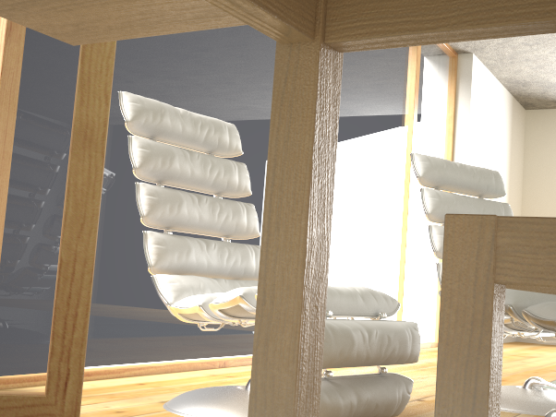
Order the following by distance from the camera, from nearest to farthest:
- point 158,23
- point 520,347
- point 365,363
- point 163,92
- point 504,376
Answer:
point 158,23, point 365,363, point 163,92, point 504,376, point 520,347

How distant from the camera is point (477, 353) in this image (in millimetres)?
593

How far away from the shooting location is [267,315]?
829 millimetres

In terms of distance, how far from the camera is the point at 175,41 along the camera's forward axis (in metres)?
3.39

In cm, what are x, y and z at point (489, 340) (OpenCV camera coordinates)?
(15, 10, 59)

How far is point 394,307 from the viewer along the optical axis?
251 cm

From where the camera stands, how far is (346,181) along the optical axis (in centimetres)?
494

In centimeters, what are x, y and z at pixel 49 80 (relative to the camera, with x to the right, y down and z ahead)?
(-55, -31, 197)

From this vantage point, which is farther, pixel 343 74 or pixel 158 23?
pixel 343 74

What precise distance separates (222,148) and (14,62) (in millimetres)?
1084

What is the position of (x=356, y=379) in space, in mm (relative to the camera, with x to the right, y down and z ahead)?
(220, 477, 2278)

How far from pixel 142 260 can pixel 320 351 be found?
2457mm

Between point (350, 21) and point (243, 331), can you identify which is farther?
point (243, 331)

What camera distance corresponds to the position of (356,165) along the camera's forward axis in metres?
5.07

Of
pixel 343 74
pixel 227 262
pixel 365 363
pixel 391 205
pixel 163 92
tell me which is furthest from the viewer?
pixel 391 205

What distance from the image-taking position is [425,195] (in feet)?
10.7

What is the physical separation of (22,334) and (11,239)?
0.22 m

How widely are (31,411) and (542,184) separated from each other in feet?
24.3

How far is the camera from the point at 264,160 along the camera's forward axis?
13.3ft

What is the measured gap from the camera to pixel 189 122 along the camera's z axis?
2799mm

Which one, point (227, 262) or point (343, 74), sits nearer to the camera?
point (227, 262)

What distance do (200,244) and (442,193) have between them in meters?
1.16

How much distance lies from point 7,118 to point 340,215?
3.10 meters
